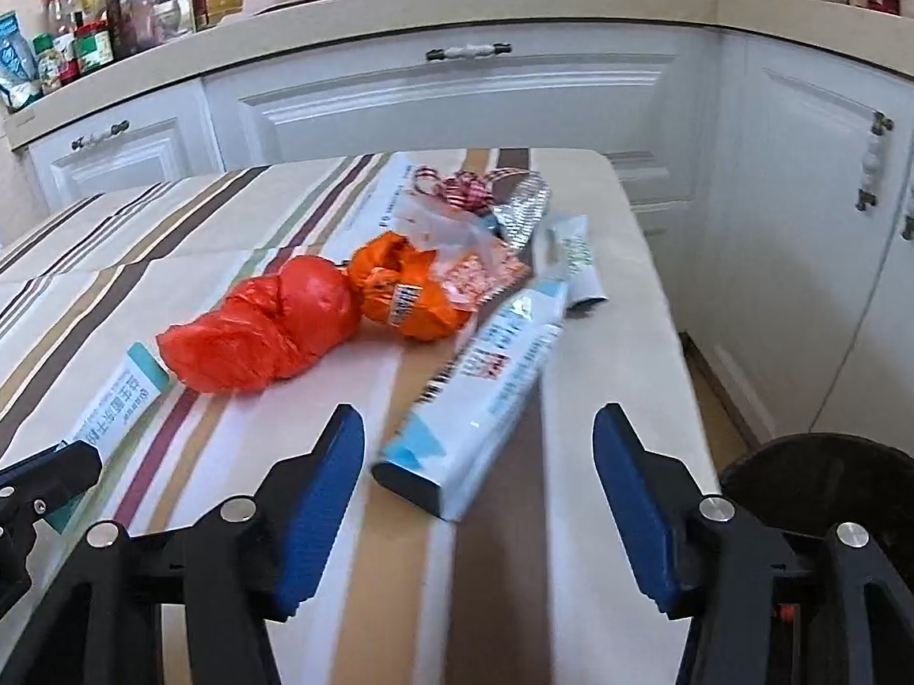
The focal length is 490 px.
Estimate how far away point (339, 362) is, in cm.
21.6
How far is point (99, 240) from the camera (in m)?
0.392
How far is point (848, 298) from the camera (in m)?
0.495
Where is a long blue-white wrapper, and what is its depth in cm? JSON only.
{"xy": [479, 408], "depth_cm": 15.4}
